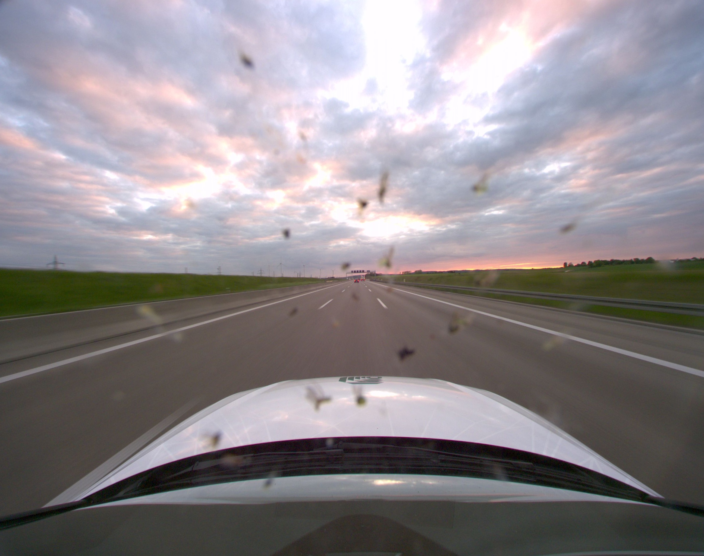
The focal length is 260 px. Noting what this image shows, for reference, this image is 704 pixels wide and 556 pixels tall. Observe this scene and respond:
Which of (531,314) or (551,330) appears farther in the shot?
(531,314)

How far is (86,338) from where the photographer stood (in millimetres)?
6632

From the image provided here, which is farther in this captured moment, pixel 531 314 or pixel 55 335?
pixel 531 314

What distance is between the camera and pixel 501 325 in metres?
8.05

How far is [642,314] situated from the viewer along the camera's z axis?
29.0 ft

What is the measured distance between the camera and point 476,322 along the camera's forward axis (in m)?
8.71

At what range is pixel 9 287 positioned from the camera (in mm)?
23182

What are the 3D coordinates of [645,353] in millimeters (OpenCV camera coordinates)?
(5493, 1442, 5014)

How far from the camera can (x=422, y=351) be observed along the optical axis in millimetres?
5368

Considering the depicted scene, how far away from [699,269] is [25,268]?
50.0 m

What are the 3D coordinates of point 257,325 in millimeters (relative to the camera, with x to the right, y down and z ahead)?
(-3304, 1617, 8707)

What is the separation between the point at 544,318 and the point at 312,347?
27.2 feet

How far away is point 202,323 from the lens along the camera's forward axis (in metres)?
9.53

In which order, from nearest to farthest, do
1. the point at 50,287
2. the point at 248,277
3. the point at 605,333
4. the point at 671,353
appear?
the point at 671,353
the point at 605,333
the point at 50,287
the point at 248,277

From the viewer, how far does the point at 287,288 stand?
1006 inches

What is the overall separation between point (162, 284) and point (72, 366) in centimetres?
4391

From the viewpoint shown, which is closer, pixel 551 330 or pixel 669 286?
pixel 551 330

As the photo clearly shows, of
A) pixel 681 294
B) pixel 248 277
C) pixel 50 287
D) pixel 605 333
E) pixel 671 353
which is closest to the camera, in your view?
pixel 671 353

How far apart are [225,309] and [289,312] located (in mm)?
3835

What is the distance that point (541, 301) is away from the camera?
13264 mm

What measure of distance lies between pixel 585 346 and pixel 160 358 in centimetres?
872

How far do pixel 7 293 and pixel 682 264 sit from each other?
44.3 metres

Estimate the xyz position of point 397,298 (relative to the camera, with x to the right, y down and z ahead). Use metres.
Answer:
(2.94, 1.60, 19.02)
